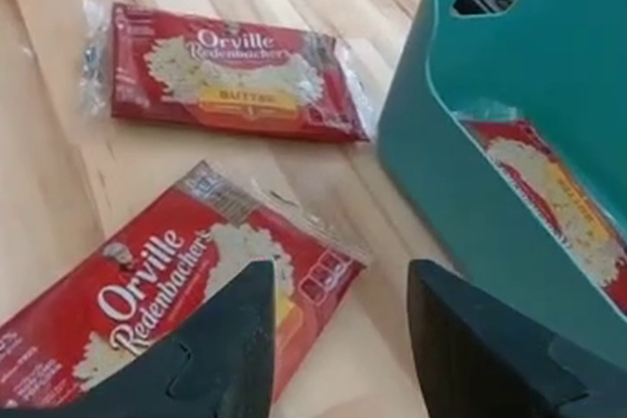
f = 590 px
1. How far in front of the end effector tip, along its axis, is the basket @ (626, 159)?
approx. 28.3 centimeters
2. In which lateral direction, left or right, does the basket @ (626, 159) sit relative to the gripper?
right
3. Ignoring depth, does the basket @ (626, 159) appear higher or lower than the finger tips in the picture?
higher
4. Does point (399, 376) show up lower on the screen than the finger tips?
yes
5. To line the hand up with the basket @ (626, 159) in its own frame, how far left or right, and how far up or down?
21.5 centimeters right and 7.2 centimeters down
